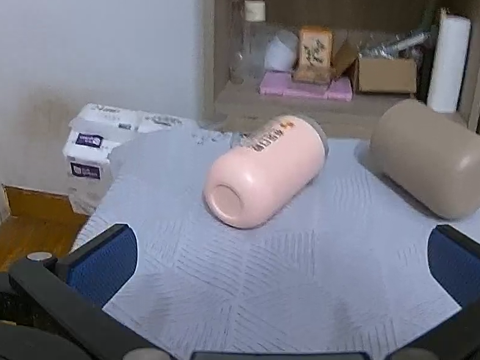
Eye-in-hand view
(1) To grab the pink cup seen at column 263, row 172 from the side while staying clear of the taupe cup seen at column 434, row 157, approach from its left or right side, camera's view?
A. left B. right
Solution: A
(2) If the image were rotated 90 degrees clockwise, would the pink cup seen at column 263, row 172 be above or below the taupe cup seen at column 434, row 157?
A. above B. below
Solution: A
